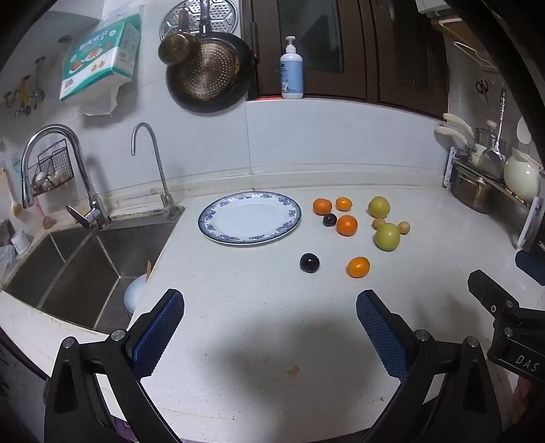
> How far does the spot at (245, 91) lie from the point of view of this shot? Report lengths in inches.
16.4 inches
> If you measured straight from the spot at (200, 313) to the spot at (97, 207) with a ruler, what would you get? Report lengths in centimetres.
50.7 centimetres
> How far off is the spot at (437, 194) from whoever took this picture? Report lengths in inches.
20.6 inches
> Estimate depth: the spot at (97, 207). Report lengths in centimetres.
46.3 centimetres
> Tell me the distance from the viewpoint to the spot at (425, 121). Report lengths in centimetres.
45.7 centimetres
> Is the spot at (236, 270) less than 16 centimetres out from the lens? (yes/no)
no
